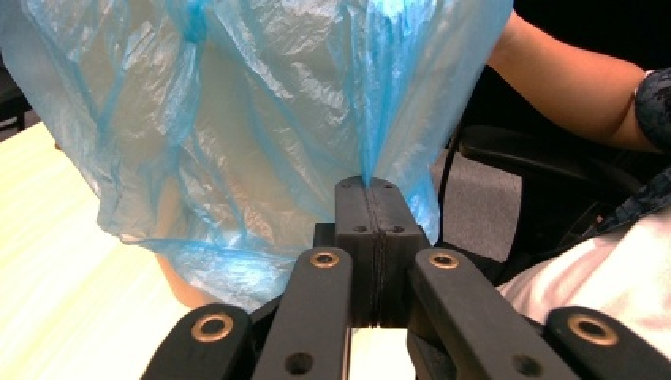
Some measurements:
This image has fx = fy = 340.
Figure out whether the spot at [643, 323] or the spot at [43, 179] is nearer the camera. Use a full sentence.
Of the spot at [643, 323] and the spot at [43, 179], the one nearer the lens is the spot at [643, 323].
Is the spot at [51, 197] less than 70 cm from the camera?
Yes.
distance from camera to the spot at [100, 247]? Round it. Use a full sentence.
From where the picture was taken, the spot at [100, 247] is about 37 cm away.
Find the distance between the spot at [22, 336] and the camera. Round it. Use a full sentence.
The distance from the camera to the spot at [22, 336] is 29 cm.
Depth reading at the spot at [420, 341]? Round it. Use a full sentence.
The spot at [420, 341] lies at roughly 8 cm from the camera.
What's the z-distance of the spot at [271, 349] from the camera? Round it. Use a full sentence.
The camera sees the spot at [271, 349] at a depth of 5 cm.
